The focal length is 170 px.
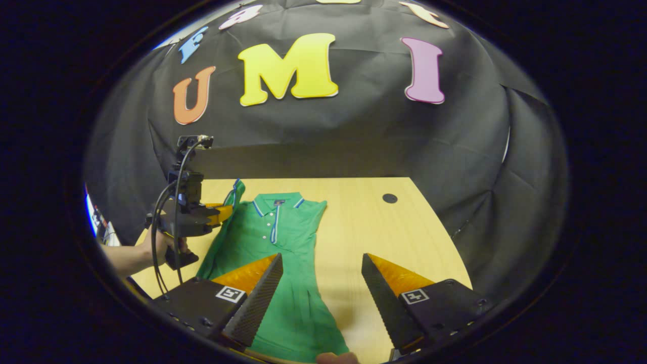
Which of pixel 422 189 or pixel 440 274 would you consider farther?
pixel 422 189

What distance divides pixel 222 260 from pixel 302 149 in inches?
18.67

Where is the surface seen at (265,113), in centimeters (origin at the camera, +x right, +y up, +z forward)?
(-20.3, 28.1, 47.6)

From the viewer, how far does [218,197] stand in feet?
1.77

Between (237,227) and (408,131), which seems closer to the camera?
(237,227)

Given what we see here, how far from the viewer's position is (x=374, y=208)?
19.41 inches

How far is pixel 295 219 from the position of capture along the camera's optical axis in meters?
0.45

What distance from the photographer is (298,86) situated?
41.5 cm

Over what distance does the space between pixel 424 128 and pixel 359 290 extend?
22.83 inches

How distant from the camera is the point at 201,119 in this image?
47.0cm

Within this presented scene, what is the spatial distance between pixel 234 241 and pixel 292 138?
41.6 cm

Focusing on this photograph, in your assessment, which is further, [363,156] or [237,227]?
[363,156]

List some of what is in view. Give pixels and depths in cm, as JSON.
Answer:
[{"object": "light wood table", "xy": [384, 227], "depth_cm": 41.8}]

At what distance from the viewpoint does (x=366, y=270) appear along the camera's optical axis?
0.425ft

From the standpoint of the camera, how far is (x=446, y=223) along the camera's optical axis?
0.61 meters

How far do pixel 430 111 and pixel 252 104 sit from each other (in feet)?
2.00

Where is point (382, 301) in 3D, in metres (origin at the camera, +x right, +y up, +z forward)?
(0.040, -0.091, 0.080)

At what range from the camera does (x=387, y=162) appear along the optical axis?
0.59 meters
